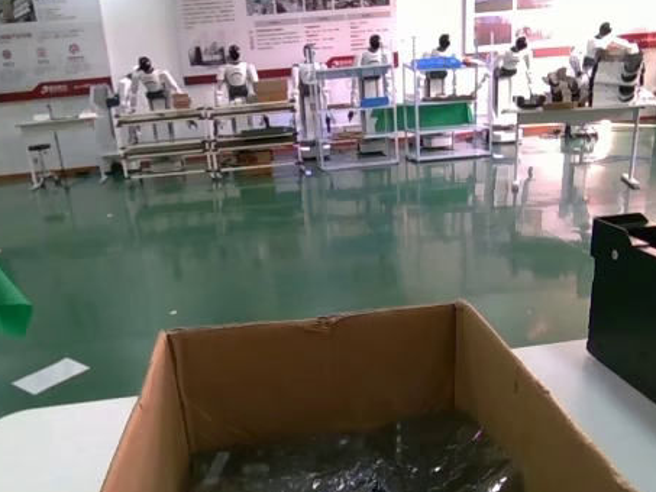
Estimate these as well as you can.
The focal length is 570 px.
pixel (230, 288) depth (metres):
3.5
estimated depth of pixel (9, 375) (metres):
2.6
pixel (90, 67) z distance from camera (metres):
6.8
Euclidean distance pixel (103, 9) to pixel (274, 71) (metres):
2.2
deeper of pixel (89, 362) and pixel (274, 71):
pixel (274, 71)
